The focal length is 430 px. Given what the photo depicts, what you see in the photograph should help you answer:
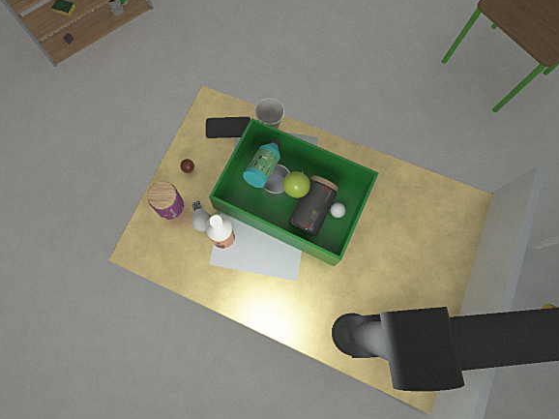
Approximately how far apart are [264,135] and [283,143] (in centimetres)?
6.3

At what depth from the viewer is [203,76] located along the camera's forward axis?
2.393 meters

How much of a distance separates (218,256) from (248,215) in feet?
0.574

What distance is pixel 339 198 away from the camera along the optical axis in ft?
4.213

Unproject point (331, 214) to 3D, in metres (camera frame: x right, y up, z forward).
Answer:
(0.147, -0.013, 1.271)

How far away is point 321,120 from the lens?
7.702 feet

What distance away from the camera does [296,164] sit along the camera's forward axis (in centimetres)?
130.6

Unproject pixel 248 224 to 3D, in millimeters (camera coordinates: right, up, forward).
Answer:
(-92, -44, 1255)

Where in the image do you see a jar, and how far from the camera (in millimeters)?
(165, 199), 1142 millimeters

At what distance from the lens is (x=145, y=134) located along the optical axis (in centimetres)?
229.1

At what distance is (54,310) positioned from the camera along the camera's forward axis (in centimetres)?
204.2

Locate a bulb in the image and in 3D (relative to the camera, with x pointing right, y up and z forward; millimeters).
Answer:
(199,217), at (-223, -22, 1199)

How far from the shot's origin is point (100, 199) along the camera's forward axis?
7.180 ft

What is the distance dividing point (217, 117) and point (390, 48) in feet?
5.045

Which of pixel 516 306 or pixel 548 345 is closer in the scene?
pixel 548 345

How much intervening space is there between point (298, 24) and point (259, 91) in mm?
498

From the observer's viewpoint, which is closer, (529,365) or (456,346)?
(456,346)

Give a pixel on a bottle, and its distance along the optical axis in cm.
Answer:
(262, 164), 113.6 cm

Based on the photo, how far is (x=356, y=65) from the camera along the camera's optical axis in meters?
2.442

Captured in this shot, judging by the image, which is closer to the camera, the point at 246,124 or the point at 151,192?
the point at 151,192
